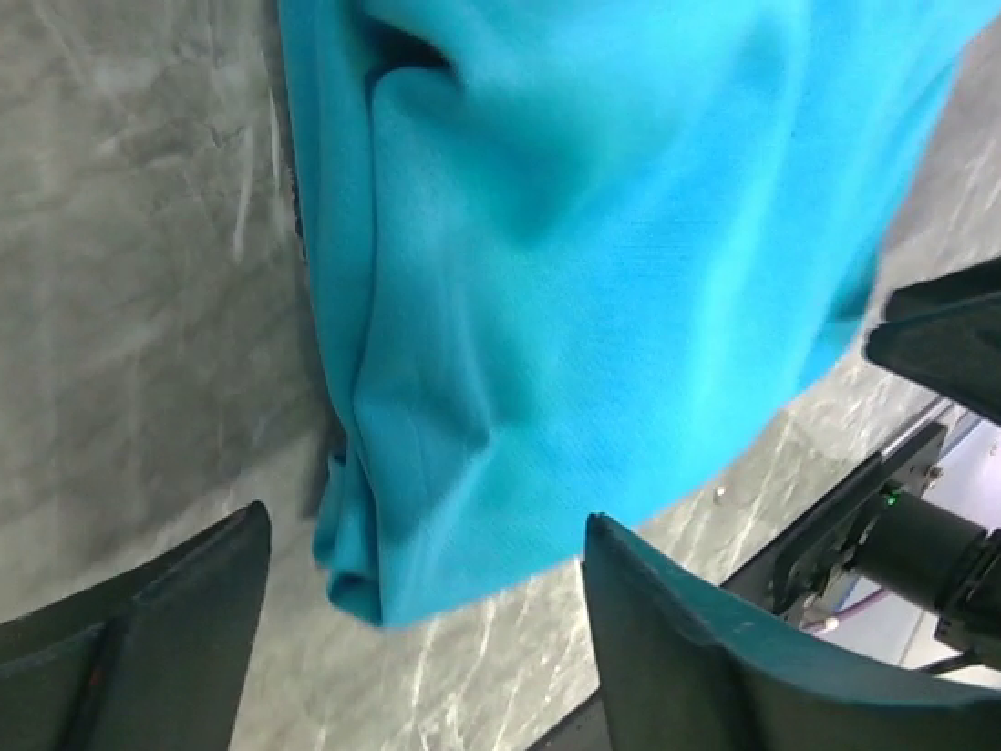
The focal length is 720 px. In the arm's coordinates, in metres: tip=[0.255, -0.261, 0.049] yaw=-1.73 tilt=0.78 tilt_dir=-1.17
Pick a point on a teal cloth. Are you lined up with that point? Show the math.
Teal cloth: pixel (595, 219)
Going straight down, the gripper lands at: (402, 510)
Error right in the picture ≈ 0.052 m
Error up in the picture ≈ 0.056 m
Picture right, in the arm's axes = (cos(yaw), sin(yaw)) = (cos(-1.73), sin(-1.73)) = (-0.159, -0.987)
Picture up, in the arm's axes = (-sin(yaw), cos(yaw)) = (0.987, -0.159)
Move = error right × picture right + error up × picture up = 0.052 × (-0.159, -0.987) + 0.056 × (0.987, -0.159) = (0.047, -0.060) m
Goal = tip + move = (0.255, -0.261) + (0.047, -0.060) = (0.302, -0.321) m
Distance to move = √(0.047² + (-0.060)²) = 0.076 m
Lined up (within 0.02 m)? 0.076 ≥ 0.02, so no
